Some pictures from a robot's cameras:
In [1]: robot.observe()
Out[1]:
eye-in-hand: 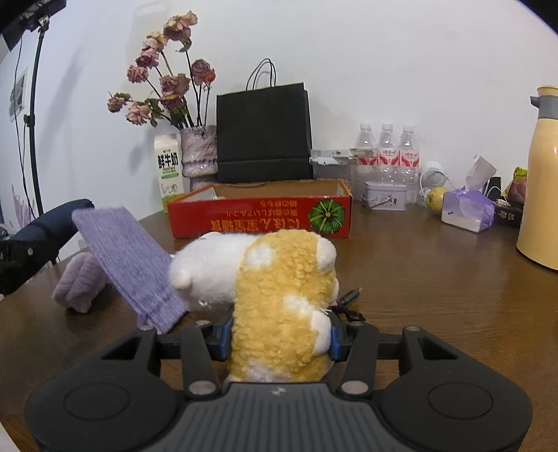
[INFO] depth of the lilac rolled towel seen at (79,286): 23.4 centimetres
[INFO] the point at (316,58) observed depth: 60.1 centimetres
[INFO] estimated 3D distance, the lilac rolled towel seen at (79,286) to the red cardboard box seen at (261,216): 29.8 centimetres
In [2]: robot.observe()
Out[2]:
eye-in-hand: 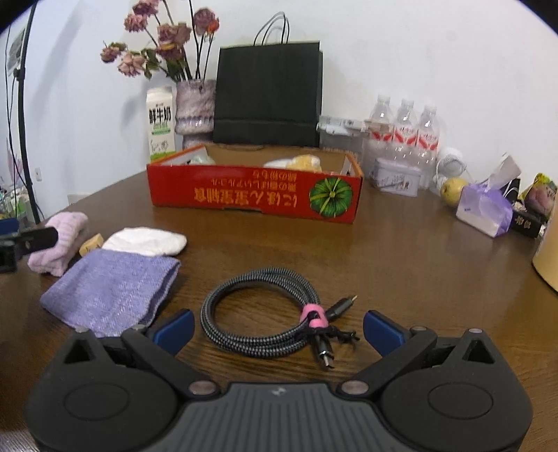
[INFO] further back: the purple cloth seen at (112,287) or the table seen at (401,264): the table
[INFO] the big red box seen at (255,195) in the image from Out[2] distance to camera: 35.7 centimetres
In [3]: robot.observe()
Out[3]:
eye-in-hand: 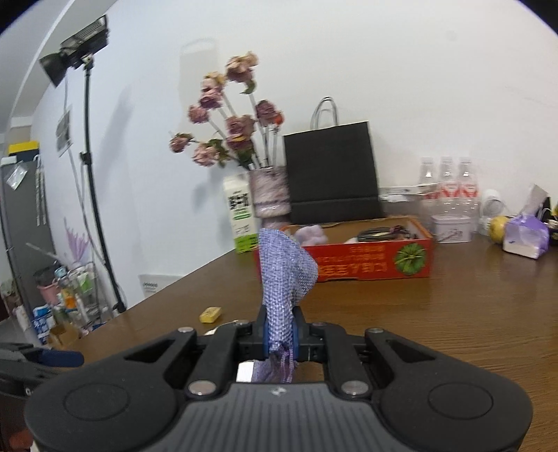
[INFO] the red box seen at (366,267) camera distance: 43.4 centimetres
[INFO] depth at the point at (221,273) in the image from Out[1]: 14.5 centimetres
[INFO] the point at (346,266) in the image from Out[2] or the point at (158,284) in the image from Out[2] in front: the point at (158,284) in the image from Out[2]
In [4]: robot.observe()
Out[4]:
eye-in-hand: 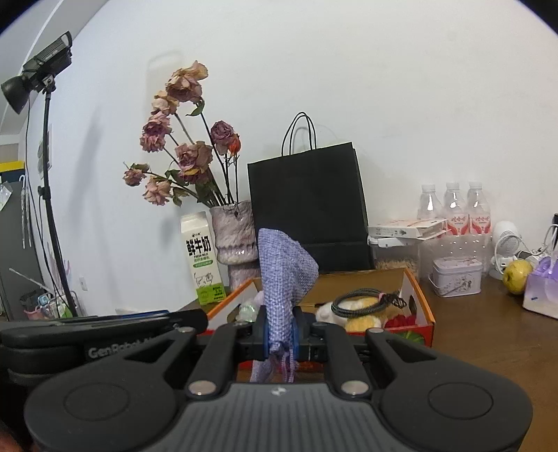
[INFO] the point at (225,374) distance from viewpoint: 6.2 centimetres
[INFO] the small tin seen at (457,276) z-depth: 42.5 centimetres
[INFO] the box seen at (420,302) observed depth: 32.3 centimetres
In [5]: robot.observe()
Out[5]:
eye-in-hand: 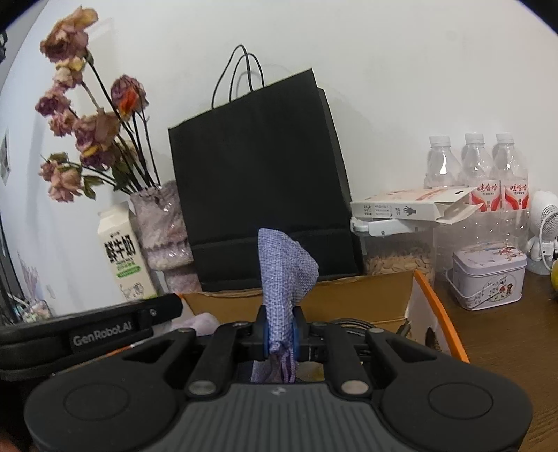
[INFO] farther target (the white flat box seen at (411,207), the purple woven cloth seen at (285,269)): the white flat box
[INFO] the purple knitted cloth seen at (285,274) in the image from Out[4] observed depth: 12.5 centimetres
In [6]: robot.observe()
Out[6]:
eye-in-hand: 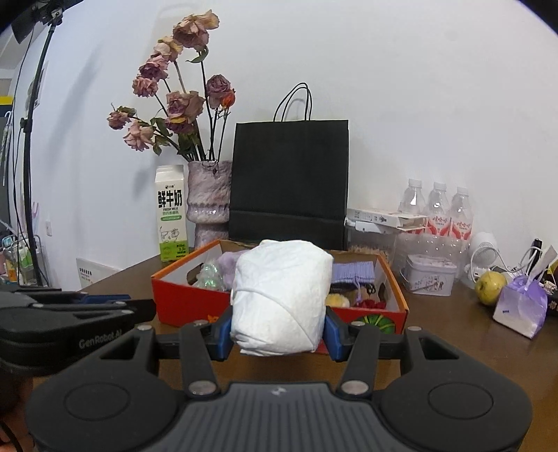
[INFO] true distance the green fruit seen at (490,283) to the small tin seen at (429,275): 13.4 centimetres
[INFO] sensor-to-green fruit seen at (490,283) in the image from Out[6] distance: 37.3 centimetres
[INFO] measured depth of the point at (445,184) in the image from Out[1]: 60.9 centimetres
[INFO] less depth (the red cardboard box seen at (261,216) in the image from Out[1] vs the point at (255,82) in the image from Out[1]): the red cardboard box seen at (261,216) in the image from Out[1]
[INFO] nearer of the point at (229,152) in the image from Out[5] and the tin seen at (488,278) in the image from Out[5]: the tin seen at (488,278) in the image from Out[5]
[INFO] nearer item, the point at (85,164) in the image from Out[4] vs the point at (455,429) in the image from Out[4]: the point at (455,429) in the image from Out[4]
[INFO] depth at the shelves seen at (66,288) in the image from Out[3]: 138.5 centimetres
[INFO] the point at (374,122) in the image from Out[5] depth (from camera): 35.2 centimetres
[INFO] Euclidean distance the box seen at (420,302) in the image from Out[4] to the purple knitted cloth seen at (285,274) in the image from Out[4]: 28.5 centimetres
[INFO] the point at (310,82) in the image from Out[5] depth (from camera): 25.3 centimetres
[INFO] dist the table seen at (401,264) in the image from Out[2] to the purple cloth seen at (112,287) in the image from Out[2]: 29.2 centimetres
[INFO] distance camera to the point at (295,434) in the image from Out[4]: 4.1 centimetres
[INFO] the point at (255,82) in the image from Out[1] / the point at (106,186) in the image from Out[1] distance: 77.9 centimetres
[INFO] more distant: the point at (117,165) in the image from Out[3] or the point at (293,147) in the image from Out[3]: the point at (117,165) in the image from Out[3]
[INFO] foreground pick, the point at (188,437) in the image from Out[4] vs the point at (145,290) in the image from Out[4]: the point at (188,437) in the image from Out[4]
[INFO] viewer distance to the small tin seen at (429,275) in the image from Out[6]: 44.9 centimetres
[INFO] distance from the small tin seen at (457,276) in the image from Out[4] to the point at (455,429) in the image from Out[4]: 50.2 centimetres
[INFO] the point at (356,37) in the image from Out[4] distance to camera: 47.8 centimetres
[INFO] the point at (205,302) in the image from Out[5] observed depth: 36.1 centimetres
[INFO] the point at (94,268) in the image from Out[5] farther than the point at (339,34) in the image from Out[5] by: 43.9 centimetres
